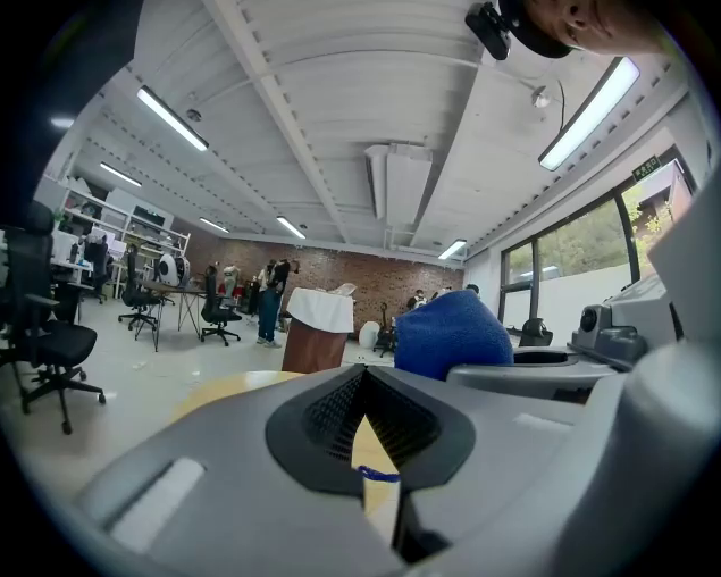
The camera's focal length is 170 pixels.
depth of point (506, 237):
2.54 m
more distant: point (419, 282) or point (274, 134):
point (419, 282)
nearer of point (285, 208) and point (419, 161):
point (419, 161)
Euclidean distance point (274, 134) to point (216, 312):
2.54 m
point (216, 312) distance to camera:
2.05 m
